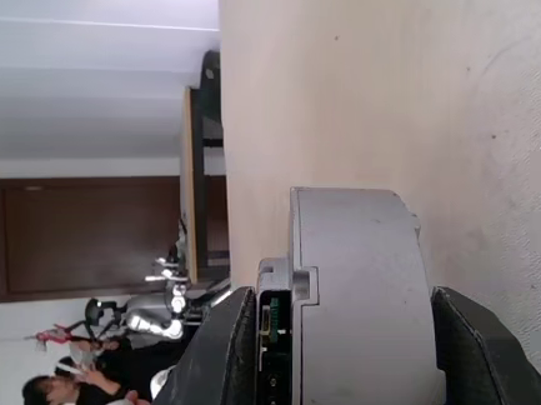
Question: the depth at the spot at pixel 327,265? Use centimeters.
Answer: 8.7 cm.

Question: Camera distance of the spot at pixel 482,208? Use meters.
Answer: 0.155 m.

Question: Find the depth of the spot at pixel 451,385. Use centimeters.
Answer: 8.3 cm.

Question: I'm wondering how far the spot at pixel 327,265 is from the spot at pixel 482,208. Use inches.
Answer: 3.5 in.

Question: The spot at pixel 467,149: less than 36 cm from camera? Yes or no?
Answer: Yes.

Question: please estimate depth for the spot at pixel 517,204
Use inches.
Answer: 5.5 in.

